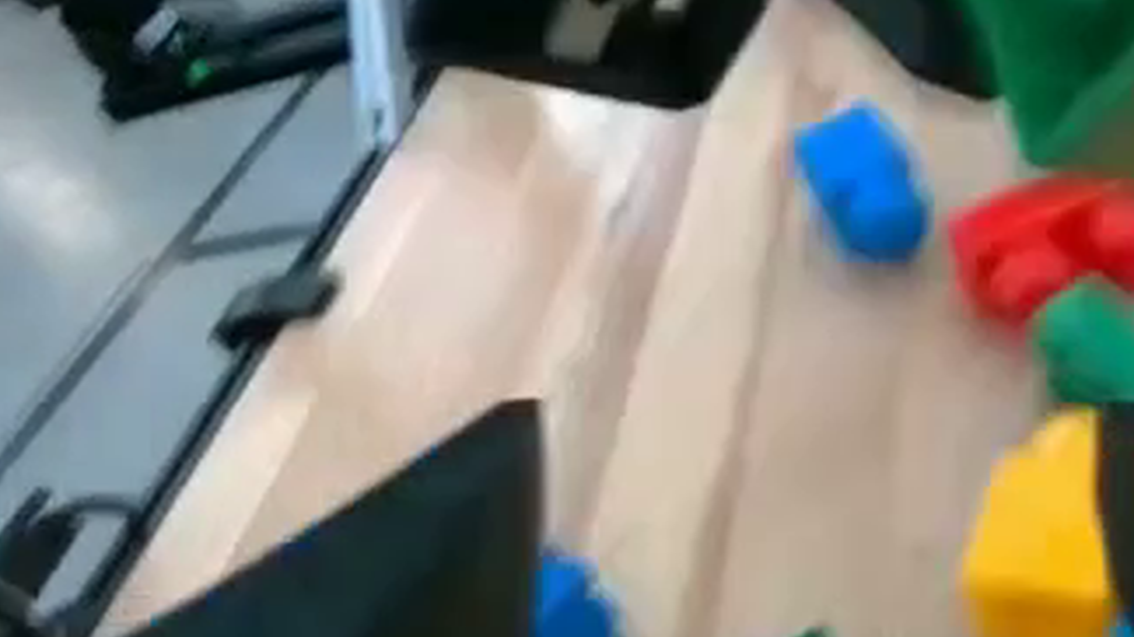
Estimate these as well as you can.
Sweeping the blue brick at pixel <855, 166> farther from the yellow brick at pixel <1034, 568>: fingers go on which side of the blue brick at pixel <855, 166>, left or right, in the camera view?
right
Which side of the image has the blue brick at pixel <855, 166> in it, right or left?
right
Would the blue brick at pixel <855, 166> need a longer hook than the yellow brick at pixel <1034, 568> to pull it in to the camera?
yes
